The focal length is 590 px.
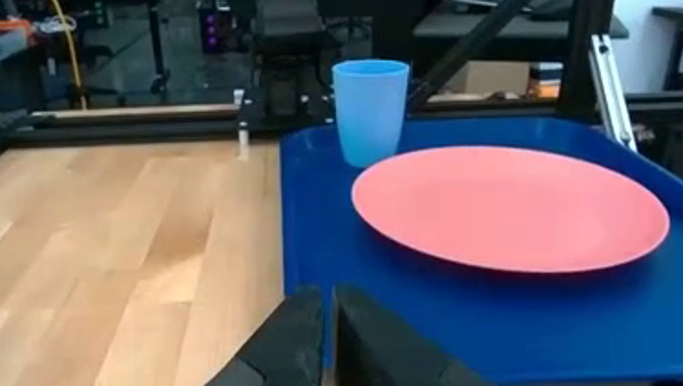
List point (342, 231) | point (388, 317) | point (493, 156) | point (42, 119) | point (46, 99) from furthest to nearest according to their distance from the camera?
point (46, 99)
point (42, 119)
point (493, 156)
point (342, 231)
point (388, 317)

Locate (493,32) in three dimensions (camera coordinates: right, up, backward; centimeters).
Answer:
(18.7, 20.1, -77.4)

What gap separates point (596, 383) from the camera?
34.1 centimetres

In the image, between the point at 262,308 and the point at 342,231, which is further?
the point at 342,231

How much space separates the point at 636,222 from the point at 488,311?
17.5cm

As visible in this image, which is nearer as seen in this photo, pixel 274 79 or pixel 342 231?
pixel 342 231

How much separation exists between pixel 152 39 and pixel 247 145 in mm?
2846

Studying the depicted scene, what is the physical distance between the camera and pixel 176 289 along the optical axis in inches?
17.22

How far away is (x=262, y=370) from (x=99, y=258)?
451 mm

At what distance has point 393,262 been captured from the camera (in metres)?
0.481

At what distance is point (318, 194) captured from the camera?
601 millimetres

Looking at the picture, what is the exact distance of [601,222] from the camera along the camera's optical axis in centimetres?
52.7

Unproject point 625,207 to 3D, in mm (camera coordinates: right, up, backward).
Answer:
(239, -13, -536)

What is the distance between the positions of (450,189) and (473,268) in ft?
0.483

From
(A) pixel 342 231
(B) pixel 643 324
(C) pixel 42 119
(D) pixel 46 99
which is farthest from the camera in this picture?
(D) pixel 46 99

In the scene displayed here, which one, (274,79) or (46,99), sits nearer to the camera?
(274,79)

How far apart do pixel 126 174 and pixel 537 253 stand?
0.439m

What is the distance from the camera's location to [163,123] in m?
0.784

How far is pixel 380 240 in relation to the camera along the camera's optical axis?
515mm

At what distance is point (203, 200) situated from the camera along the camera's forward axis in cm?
59.2

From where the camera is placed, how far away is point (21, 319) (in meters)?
0.394

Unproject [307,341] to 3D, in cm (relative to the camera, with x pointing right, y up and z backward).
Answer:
(-0.5, -2.0, -7.9)

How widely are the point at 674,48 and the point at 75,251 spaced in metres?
3.153
